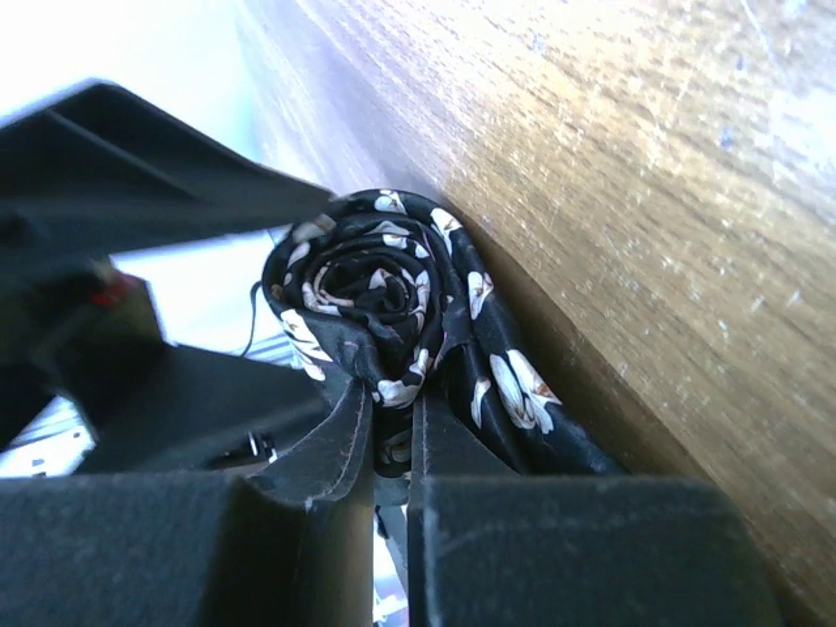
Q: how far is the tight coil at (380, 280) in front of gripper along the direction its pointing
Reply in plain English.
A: In the pointing direction, the distance still to close between the jaws and the tight coil at (380, 280) is 1.8 cm.
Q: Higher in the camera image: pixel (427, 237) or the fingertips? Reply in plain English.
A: Pixel (427, 237) is higher in the camera image.
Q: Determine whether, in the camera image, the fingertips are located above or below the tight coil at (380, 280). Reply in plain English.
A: In the camera image, the fingertips are below the tight coil at (380, 280).
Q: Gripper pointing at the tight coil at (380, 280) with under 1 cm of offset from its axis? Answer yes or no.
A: no
